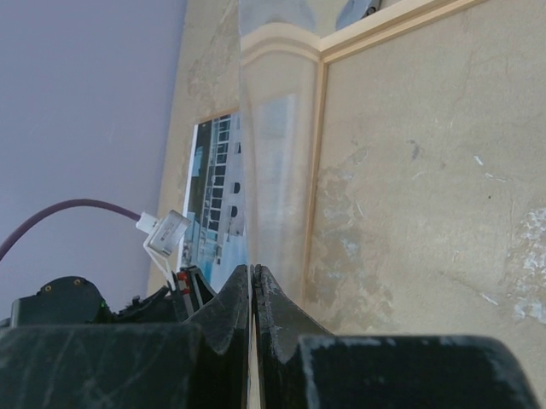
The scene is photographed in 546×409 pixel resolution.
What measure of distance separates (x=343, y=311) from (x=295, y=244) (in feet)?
0.29

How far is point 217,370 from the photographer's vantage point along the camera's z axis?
0.04 metres

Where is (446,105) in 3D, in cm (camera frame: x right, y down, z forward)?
(13.8, -7.9, 30.1)

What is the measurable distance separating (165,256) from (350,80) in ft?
0.85

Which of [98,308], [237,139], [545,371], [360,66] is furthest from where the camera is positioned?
[237,139]

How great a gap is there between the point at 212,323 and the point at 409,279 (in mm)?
260

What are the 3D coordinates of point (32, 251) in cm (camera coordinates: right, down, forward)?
(-47.1, 9.3, 70.0)

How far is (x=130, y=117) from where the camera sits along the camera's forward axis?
78.8 centimetres

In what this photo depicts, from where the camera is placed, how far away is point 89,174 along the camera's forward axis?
0.75 meters

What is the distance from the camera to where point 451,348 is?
0.03m

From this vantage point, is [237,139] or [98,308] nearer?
[98,308]

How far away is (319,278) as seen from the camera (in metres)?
0.39

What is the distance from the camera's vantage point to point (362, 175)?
363 mm

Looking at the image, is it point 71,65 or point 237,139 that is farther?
point 71,65

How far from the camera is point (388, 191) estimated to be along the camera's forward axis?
13.23 inches

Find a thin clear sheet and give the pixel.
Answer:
[274,170]

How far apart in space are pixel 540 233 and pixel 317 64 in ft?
0.92

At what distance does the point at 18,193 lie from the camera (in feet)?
2.23
